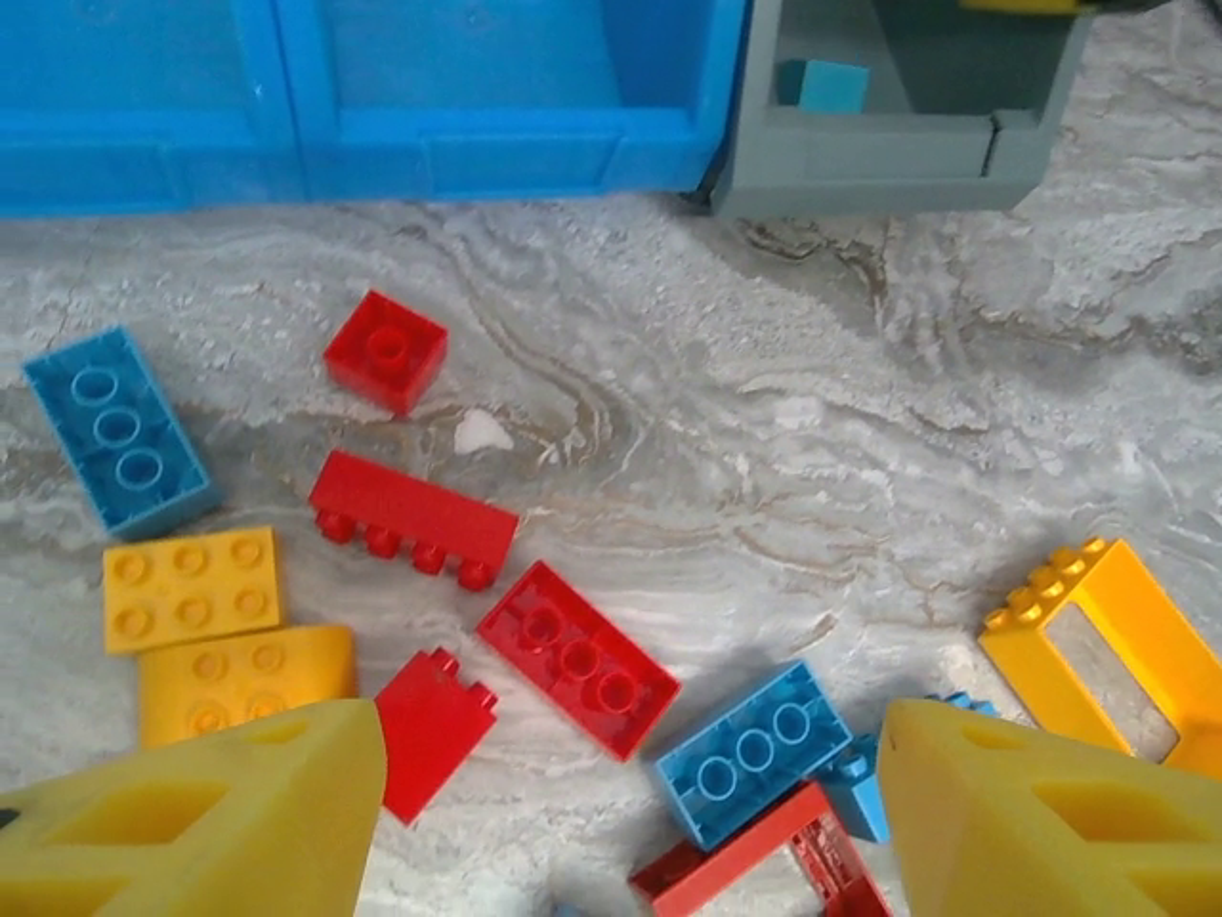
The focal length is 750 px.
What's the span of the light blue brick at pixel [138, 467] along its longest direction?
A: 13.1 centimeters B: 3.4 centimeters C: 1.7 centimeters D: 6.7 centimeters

D

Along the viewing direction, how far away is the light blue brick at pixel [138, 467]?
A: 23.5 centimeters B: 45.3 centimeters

A

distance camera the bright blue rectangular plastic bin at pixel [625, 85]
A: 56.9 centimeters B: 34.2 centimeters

B

